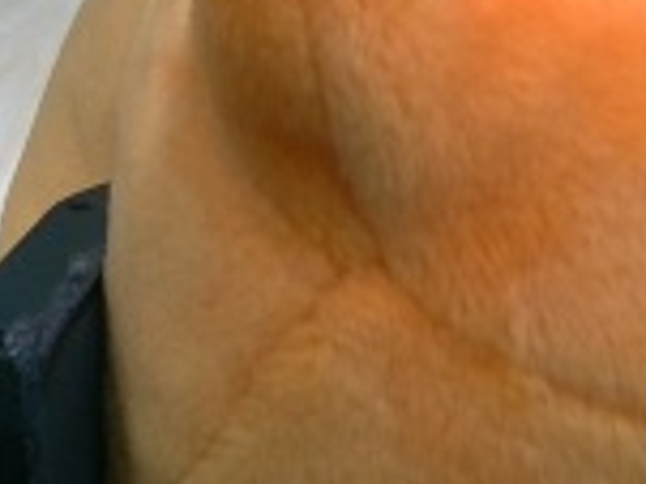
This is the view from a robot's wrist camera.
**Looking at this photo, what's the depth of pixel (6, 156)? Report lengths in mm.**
Roughly 232mm.

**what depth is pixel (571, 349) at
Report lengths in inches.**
Looks like 2.2in.

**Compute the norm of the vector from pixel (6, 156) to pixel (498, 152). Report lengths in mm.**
Close to 198mm.

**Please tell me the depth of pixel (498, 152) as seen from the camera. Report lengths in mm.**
About 54mm from the camera.

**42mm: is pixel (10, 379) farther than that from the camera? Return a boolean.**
True

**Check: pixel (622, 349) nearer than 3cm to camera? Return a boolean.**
False

